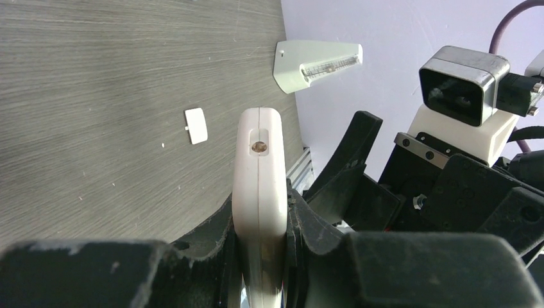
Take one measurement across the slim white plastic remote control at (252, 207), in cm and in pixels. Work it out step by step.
Real size ≈ 1.6 cm
Endpoints: (232, 207), (287, 207)
Apparent size = 287 − 232 = 55 px
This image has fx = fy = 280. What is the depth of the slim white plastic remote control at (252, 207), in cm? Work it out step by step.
Distance from the camera = focal length × real size / apparent size = 280 × 1.6 / 55 = 8.1 cm
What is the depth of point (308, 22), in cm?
75.3
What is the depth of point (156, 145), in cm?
34.1
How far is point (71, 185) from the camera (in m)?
0.250
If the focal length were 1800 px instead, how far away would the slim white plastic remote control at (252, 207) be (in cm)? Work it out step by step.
Distance from the camera = focal length × real size / apparent size = 1800 × 1.6 / 55 = 52.4 cm
